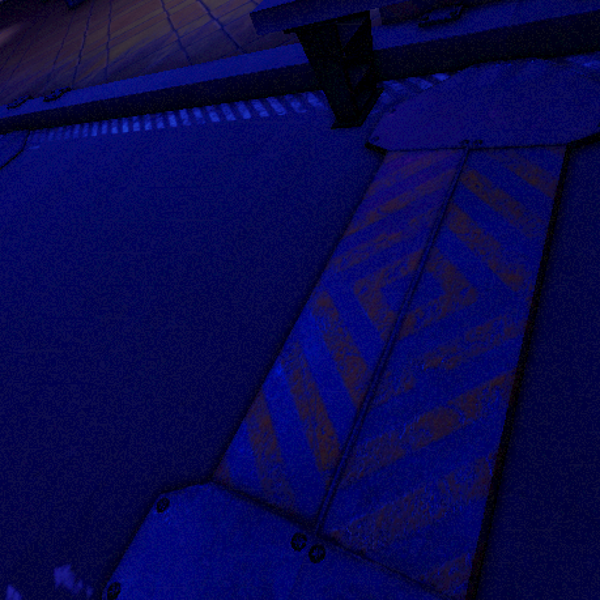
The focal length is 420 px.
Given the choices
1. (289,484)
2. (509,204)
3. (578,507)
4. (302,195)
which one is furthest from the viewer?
(302,195)

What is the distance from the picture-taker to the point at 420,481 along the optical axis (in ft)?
3.45

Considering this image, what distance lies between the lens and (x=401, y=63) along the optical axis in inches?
101

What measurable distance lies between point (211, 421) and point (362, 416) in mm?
551

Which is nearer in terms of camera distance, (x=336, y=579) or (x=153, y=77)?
(x=336, y=579)

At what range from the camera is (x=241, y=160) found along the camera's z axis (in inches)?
104

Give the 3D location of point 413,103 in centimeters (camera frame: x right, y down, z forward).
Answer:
(61, -104, 228)

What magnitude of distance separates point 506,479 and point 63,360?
1.89 m

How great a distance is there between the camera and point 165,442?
57.6 inches

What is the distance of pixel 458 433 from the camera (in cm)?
110

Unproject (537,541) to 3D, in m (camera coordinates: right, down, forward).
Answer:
(0.54, 0.55, 0.90)

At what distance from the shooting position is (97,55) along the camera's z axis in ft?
18.6

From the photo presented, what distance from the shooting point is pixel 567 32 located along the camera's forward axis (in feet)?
6.85

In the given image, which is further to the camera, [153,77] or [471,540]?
[153,77]

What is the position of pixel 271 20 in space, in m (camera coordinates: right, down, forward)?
(-0.13, -1.31, 2.07)

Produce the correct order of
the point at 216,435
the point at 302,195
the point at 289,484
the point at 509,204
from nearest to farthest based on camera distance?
the point at 289,484, the point at 216,435, the point at 509,204, the point at 302,195

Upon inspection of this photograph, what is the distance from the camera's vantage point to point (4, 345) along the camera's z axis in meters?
2.24

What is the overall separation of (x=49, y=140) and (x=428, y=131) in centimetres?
395

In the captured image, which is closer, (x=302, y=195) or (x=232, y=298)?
(x=232, y=298)

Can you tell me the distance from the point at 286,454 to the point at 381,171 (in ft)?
4.50

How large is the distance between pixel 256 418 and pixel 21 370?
1.38 m

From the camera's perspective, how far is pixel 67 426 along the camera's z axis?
66.4 inches

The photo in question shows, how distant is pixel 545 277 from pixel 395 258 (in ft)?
1.69
